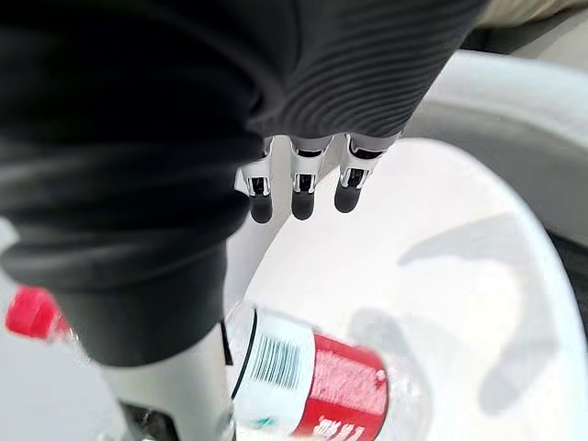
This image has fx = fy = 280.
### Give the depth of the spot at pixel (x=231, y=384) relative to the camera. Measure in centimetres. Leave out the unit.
8.9

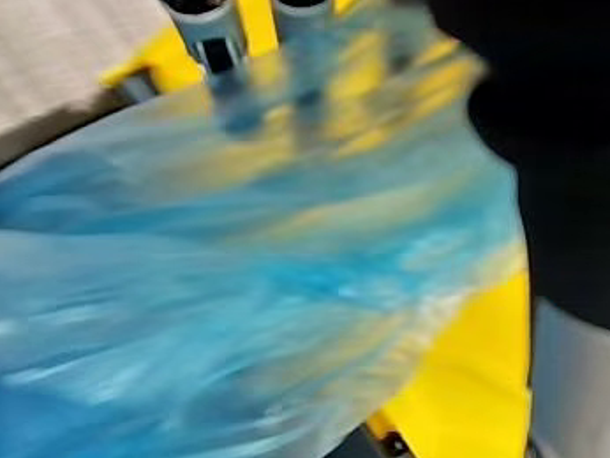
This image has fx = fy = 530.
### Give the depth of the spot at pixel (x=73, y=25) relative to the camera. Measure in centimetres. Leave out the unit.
77.8

